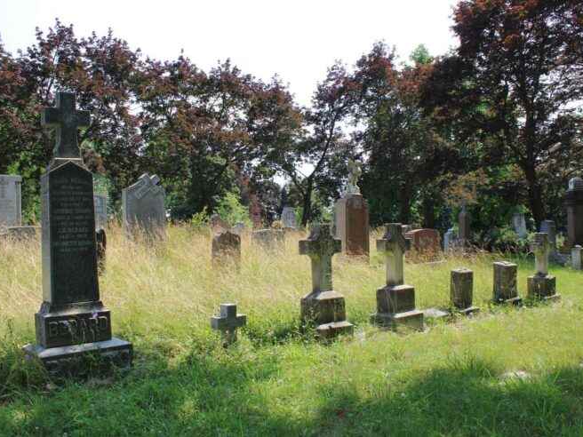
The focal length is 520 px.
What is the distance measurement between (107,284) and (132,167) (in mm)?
18221

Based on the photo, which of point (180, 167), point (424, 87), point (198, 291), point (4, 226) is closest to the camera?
point (198, 291)

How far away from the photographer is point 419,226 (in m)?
32.2

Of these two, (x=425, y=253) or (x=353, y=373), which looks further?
(x=425, y=253)

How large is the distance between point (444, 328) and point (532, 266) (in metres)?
8.24

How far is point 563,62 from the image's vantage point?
1834 cm

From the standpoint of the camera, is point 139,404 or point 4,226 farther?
point 4,226

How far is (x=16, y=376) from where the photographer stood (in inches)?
175

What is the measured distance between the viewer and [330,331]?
242 inches

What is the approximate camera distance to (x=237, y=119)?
29781 mm

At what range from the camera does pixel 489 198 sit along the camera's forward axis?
2606 centimetres

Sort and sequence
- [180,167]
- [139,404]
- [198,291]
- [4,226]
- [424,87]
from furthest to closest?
[180,167]
[424,87]
[4,226]
[198,291]
[139,404]

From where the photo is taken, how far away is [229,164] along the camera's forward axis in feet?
93.8

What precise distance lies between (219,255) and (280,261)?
1245mm

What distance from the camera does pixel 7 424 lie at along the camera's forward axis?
3.54 meters

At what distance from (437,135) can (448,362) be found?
25.0 m

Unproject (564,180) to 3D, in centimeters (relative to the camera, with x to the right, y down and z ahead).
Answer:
(1103, -152, 2091)

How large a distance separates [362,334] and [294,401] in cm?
264

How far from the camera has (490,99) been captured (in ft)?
68.4

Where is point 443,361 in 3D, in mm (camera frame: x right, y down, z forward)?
(1410, 1335, 4820)

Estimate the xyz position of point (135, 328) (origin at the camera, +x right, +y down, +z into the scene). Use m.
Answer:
(-1.77, 1.25, 5.88)

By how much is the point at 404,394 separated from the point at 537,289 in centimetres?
626
